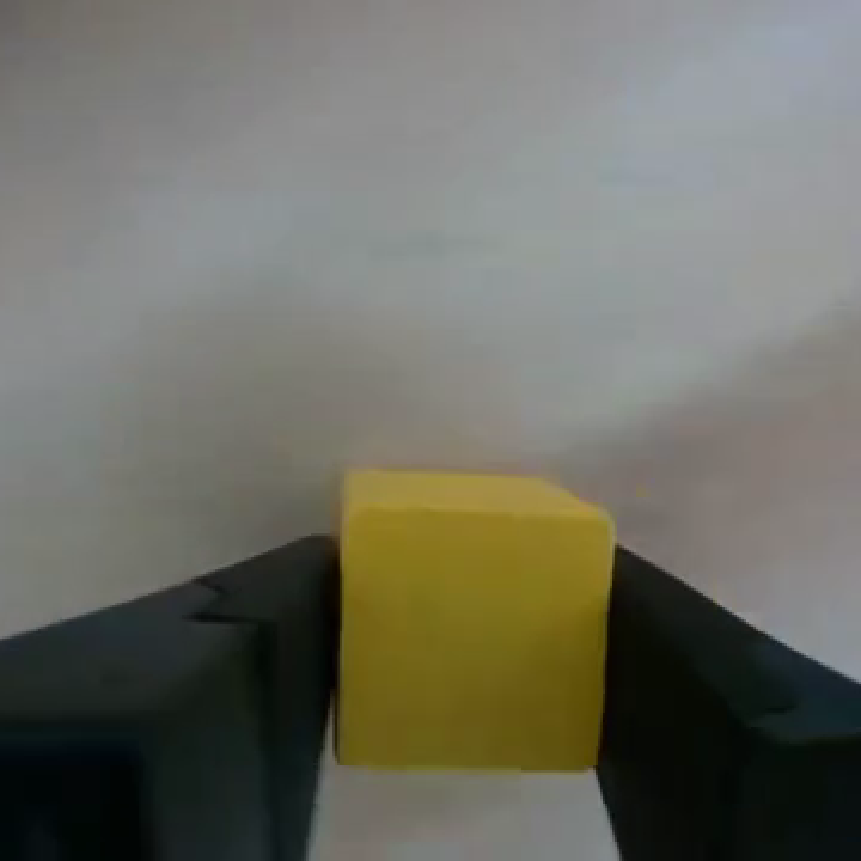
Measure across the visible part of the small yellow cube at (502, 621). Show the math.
Physical size ≈ 2.9 cm
Edge pixels: (341, 618), (606, 623)
Size in the image = sqrt((606 - 341)^2 + (623 - 618)^2) = 265 px
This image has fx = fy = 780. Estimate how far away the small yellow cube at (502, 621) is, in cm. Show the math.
Distance from the camera = focal length * physical size / size in the image = 780 * 2.9 / 265 = 8.5 cm
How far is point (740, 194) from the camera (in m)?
0.115
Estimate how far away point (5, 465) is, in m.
0.103
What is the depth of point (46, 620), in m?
0.105
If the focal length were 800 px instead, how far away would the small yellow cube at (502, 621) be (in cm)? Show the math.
Distance from the camera = focal length * physical size / size in the image = 800 * 2.9 / 265 = 8.8 cm
